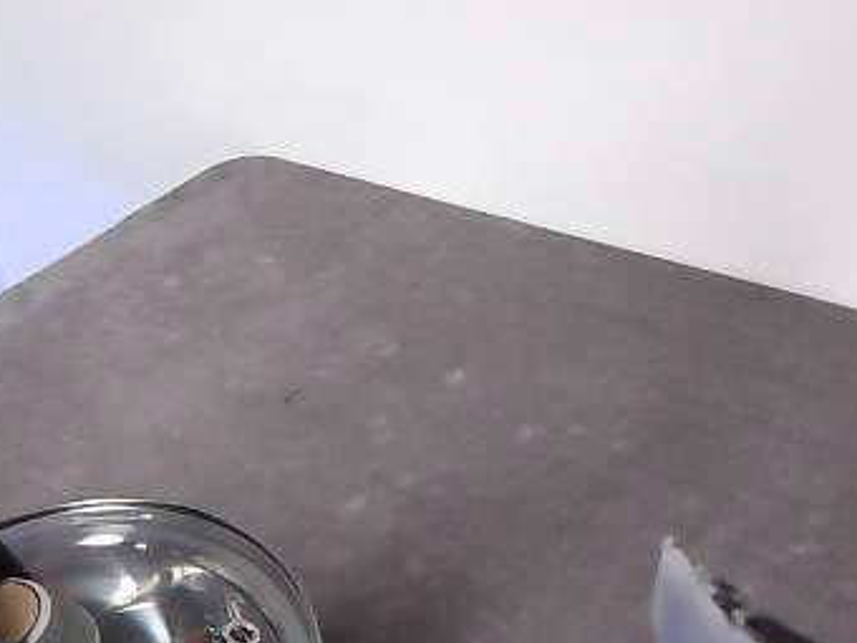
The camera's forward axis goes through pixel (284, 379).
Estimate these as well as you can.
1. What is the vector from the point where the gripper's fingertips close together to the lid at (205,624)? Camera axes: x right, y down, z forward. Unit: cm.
(-3.7, 8.9, 40.0)
